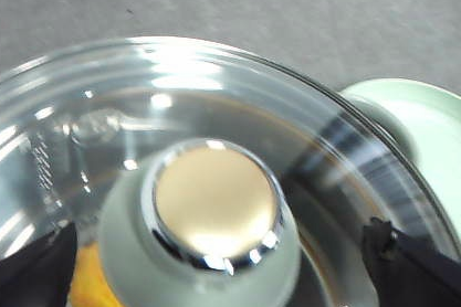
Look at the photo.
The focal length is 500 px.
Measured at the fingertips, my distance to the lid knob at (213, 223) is 2cm.
